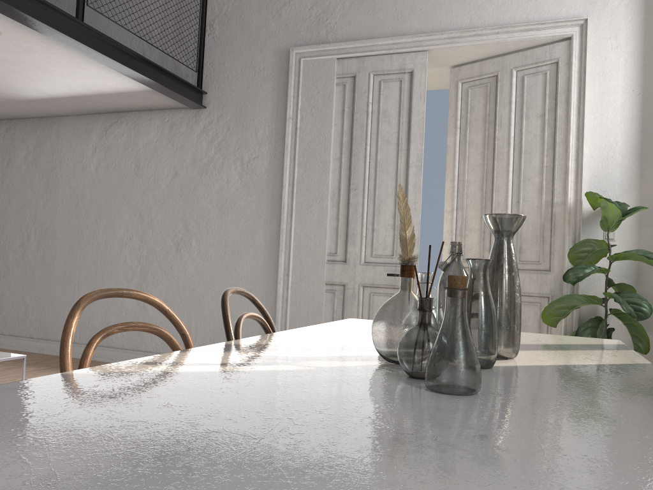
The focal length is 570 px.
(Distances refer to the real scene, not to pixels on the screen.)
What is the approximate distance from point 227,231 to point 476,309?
4031 millimetres

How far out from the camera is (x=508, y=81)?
14.8 ft

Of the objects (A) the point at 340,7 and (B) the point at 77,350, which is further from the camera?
(B) the point at 77,350

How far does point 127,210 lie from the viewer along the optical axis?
5.54 meters

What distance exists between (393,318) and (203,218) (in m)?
4.17

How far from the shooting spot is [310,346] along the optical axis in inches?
61.2

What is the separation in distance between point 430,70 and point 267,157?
1652mm

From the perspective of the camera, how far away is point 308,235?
485cm

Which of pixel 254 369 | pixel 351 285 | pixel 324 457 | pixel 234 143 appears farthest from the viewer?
pixel 234 143

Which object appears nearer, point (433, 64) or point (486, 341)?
point (486, 341)

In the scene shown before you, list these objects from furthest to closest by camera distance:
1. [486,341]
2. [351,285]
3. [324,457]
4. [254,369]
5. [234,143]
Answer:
[234,143]
[351,285]
[486,341]
[254,369]
[324,457]

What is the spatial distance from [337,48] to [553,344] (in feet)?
11.9

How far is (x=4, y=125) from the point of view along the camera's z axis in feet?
20.3

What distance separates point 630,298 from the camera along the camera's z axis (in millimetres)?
3501

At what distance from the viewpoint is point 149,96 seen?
16.5 feet

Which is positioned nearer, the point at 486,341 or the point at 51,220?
the point at 486,341

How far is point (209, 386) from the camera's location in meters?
0.97

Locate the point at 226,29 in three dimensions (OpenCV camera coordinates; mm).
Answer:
(-926, -2043, 5248)

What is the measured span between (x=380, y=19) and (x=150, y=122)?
240 cm

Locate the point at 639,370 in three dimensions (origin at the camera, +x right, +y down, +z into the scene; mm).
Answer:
(784, 301, 1415)

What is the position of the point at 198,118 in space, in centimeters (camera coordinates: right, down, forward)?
(-121, -123, 531)

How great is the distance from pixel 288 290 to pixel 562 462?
4258 millimetres

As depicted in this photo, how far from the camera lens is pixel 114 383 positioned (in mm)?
952
